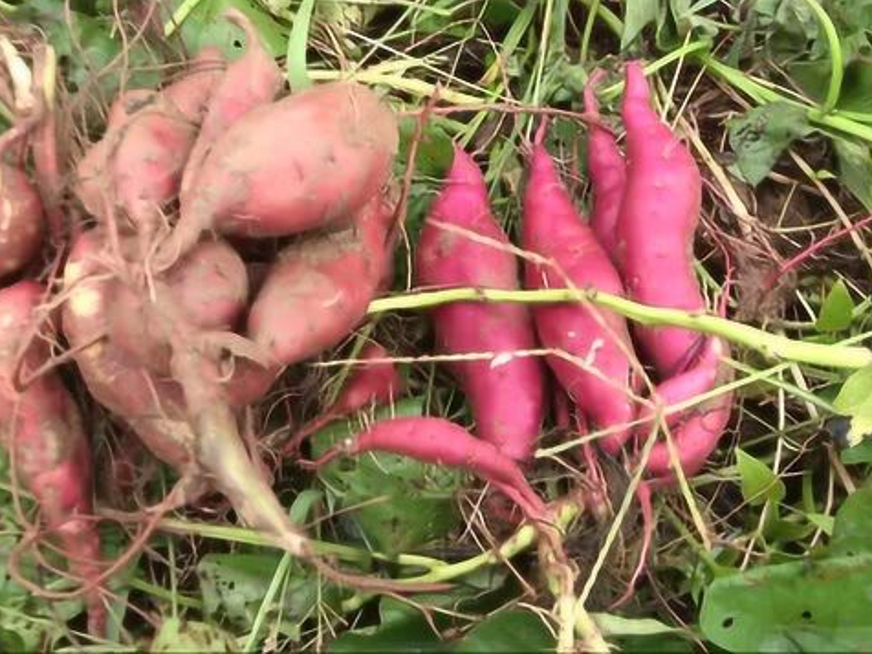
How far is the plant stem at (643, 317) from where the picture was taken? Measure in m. The plant stem at (643, 317) sits about 0.922 m away.
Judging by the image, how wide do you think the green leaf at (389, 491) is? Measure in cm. Around 7.9 cm, I'd say.
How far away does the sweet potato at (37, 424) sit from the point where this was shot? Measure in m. It's roughly 0.897 m from the lens.
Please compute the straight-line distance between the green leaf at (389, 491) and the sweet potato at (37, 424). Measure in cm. Straight line: 18.9 cm.
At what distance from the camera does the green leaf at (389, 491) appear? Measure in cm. Roughly 93.7 cm from the viewpoint.
